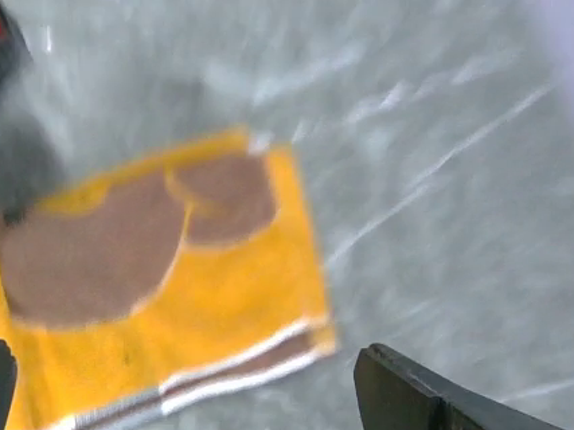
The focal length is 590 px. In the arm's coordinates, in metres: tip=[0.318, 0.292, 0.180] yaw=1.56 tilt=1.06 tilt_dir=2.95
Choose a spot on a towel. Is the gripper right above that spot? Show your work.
Towel: at (149, 296)
Where the gripper would land: (101, 366)
Offset right in the picture ≈ 0.024 m
Offset up in the picture ≈ 0.037 m
Picture right, in the arm's axes = (cos(yaw), sin(yaw)) = (cos(1.56), sin(1.56)) = (0.011, 1.000)
Picture up, in the arm's axes = (-sin(yaw), cos(yaw)) = (-1.000, 0.011)
Move = offset right * picture right + offset up * picture up = 0.024 * (0.011, 1.000) + 0.037 * (-1.000, 0.011) = (-0.037, 0.024) m
Goal = tip + move = (0.318, 0.292) + (-0.037, 0.024) = (0.281, 0.316) m
Length of the move = sqrt((-0.037)^2 + 0.024^2) = 0.044 m
Lined up (within 0.02 m)? 0.044 >= 0.02, so no
